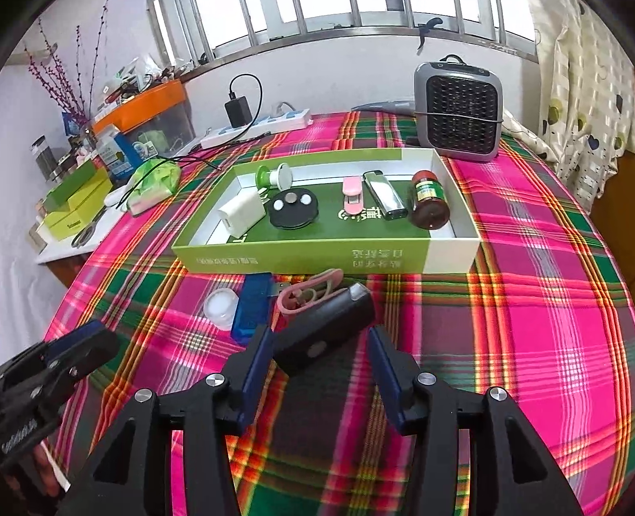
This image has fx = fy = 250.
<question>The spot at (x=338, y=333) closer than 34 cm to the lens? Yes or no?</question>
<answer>yes</answer>
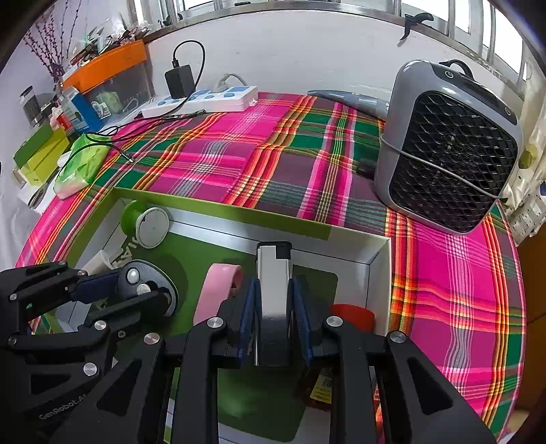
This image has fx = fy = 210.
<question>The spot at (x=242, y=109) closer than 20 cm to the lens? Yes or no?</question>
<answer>no</answer>
